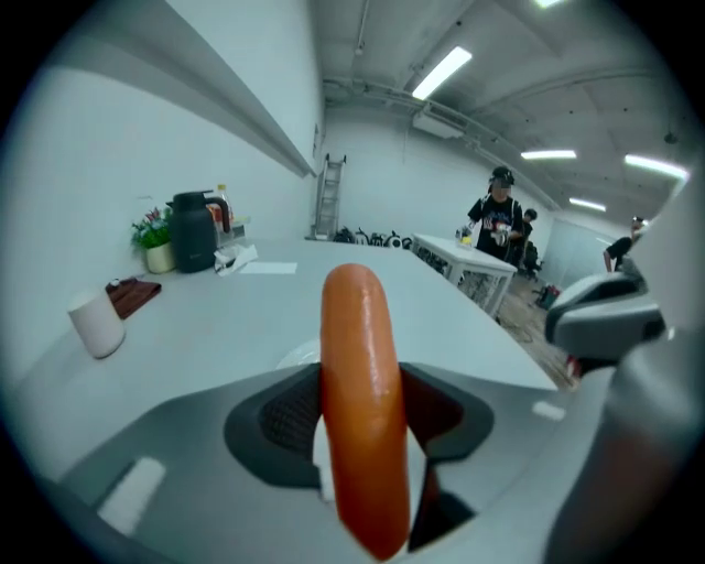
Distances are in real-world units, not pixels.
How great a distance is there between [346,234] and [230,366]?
2.923 metres

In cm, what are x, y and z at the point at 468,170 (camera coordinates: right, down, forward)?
(259.9, -256.1, 291.7)

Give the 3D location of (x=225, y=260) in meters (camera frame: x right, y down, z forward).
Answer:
(-0.370, -0.063, 0.404)

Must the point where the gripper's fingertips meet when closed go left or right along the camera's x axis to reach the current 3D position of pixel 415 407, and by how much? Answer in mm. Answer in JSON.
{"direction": "right", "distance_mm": 21}

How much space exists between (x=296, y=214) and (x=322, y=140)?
173.0cm

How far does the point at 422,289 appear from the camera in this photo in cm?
44.1

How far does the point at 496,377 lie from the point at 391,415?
25.4 centimetres

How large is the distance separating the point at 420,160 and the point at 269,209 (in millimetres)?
3166

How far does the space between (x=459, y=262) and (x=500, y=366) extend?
784 millimetres

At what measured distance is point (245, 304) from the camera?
0.926ft

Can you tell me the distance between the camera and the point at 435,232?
3381mm

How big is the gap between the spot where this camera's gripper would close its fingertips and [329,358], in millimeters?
35

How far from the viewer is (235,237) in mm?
644

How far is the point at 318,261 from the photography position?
1.721 ft

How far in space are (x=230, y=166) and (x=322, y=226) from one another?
245.5 cm

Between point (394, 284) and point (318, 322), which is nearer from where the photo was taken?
point (318, 322)

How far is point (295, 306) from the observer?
303 mm

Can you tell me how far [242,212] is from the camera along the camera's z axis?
34.45 inches

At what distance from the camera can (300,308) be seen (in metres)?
0.298

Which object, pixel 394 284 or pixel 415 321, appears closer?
pixel 415 321

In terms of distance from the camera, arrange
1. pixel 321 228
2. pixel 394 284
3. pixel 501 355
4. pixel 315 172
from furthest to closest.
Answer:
pixel 321 228 → pixel 315 172 → pixel 394 284 → pixel 501 355

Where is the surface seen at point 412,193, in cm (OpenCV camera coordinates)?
(117.5, -180.9, 303.4)

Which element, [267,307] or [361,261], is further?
[361,261]

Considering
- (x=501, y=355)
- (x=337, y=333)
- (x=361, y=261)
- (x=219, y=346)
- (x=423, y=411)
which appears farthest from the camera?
(x=361, y=261)

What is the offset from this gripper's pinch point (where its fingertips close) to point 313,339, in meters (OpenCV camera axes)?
(-0.069, 0.032, 0.127)

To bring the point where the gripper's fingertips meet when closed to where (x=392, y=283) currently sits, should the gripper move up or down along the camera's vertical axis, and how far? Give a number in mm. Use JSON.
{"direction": "up", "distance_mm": 50}

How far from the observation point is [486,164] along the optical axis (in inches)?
113.37
